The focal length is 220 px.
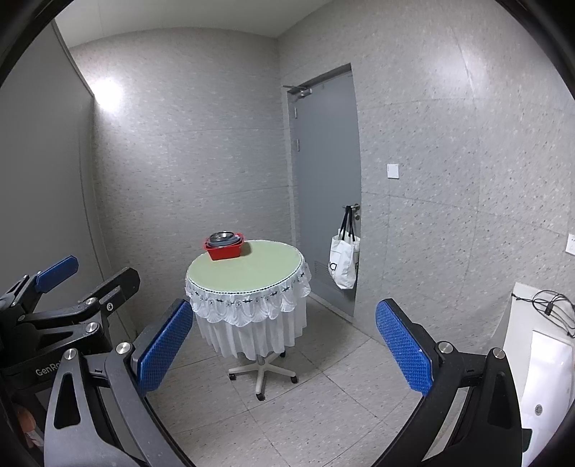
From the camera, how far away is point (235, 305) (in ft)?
2.830

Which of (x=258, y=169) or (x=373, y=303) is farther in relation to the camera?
(x=258, y=169)

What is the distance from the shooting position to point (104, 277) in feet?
4.152

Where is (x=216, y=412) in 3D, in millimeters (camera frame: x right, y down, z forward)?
(-434, 1119, 1051)

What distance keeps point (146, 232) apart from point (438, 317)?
2290 millimetres

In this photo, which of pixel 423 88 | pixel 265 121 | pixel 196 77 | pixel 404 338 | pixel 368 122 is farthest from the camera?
pixel 265 121

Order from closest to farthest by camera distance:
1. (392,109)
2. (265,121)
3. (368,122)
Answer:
1. (392,109)
2. (368,122)
3. (265,121)

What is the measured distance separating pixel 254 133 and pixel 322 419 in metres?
2.335

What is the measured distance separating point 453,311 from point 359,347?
84.0 centimetres

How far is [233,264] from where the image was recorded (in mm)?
1123

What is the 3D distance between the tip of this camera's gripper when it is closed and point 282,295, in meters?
0.821

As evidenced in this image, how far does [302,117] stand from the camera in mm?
1850

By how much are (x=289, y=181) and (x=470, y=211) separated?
5.583ft

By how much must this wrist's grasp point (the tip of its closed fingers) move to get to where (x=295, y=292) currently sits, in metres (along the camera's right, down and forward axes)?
(0.048, 0.207, 0.851)

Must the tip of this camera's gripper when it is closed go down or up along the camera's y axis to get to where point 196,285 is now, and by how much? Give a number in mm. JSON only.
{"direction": "down", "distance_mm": 172}

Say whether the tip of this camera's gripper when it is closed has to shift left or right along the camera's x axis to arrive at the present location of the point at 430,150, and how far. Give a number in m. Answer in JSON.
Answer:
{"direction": "right", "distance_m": 0.814}

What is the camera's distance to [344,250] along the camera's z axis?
1.627 m

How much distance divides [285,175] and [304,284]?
143.3cm

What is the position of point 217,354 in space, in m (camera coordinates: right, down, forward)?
(-0.547, 0.945, 1.585)

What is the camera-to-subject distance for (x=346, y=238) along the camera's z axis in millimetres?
1698

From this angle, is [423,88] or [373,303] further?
[373,303]

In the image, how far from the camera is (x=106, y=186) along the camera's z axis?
133.3cm

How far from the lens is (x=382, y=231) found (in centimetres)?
141.3

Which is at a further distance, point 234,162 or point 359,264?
point 234,162

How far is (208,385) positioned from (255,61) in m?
2.862

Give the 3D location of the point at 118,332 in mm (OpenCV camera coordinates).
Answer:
(-1310, 740, 1261)

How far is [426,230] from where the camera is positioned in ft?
3.682
